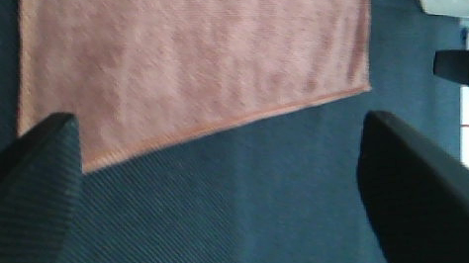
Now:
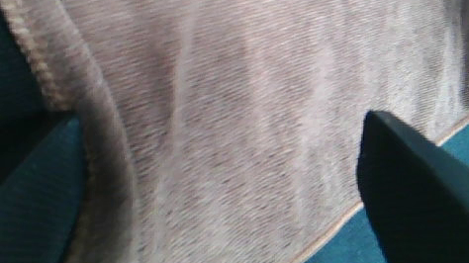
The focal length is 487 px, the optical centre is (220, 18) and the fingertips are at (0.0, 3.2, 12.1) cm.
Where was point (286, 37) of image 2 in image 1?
out of view
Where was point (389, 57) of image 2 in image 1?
[295, 23]
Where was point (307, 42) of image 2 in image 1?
out of view
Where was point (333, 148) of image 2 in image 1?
[250, 67]
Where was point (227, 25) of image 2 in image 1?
out of view
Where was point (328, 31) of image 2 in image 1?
out of view
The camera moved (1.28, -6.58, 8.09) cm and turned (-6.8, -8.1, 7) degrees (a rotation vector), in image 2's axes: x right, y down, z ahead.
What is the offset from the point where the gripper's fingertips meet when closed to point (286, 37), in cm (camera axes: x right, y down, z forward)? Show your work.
Same point in image 1: out of view, so can't triangulate
Estimated depth ≈ 18.8 cm
Right of the camera = (x − centre x) × depth / focal length = (286 − 220) × 18.8 / 487 = 2.5 cm
Down from the camera = (y − centre y) × depth / focal length = (37 − 18) × 18.8 / 487 = 0.7 cm
Offset = (right, down, depth) − fingertips = (2.5, 0.7, 18.8) − (0.0, 3.2, 12.1) = (2.5, -2.5, 6.7) cm
Would the fingertips close on that exact spot? no
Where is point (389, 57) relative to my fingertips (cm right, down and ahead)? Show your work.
Same point in image 1: (295, 23)
Lens distortion: small
Without the rotation = (295, 23) rotated by (6.8, 8.1, -7) degrees = (365, -50)
Parallax in y = -50 − 57 = -107 px
Pixels from centre = -50 − 18 = -68 px
Depth = (focal length × move down − pixels from centre × move ahead) / parallax = (487 × (-6.58) − (-68) × 8.09) / (-107) = (-3204.46 − (-550.12)) / (-107) = -2654.34 / (-107) = 24.8 cm
Right of the camera = (x − centre x) × depth / focal length = (389 − 220) × 24.8 / 487 = 8.6 cm
Down from the camera = (y − centre y) × depth / focal length = (57 − 18) × 24.8 / 487 = 2.0 cm
Offset = (right, down, depth) − fingertips = (8.6, 2.0, 24.8) − (0.0, 3.2, 12.1) = (8.6, -1.2, 12.7) cm
Would the fingertips close on that exact spot? no
